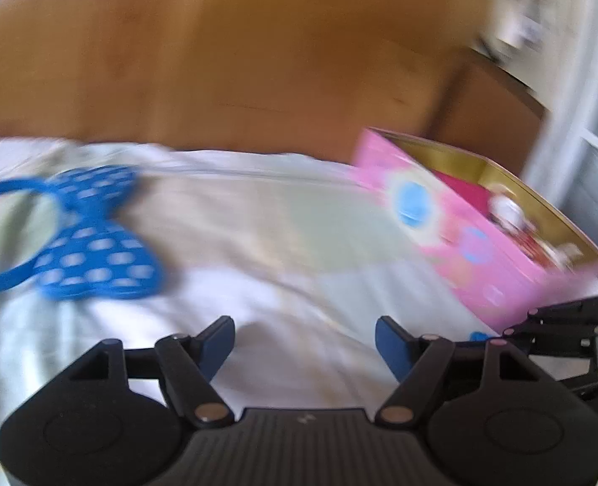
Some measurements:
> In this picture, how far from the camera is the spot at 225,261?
Around 209 mm.
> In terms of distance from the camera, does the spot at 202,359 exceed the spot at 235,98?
No.
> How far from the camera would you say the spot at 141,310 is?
Around 154 mm.
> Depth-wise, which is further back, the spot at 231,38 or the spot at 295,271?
The spot at 231,38.
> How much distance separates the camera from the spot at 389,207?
Around 346 mm.
